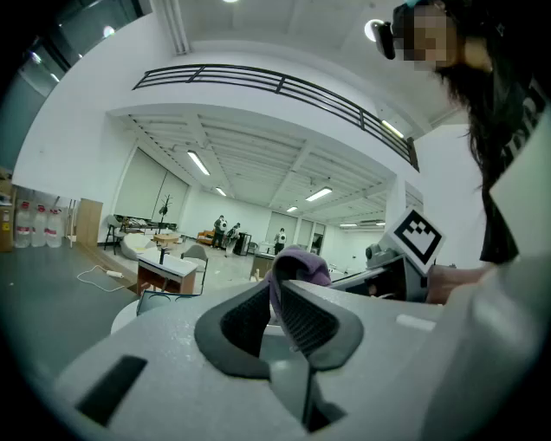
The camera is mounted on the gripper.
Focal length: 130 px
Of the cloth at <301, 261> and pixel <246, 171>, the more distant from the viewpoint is pixel <246, 171>.
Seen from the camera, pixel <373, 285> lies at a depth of twelve centimetres.
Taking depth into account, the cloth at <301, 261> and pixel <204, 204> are five hundred seventy-nine centimetres apart.
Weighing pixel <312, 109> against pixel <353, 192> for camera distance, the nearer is pixel <312, 109>.
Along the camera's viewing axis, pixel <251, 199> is five hundred twenty centimetres out.
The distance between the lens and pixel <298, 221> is five hundred centimetres.
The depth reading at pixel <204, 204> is five hundred five centimetres.
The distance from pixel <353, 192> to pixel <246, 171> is three hundred nine centimetres.
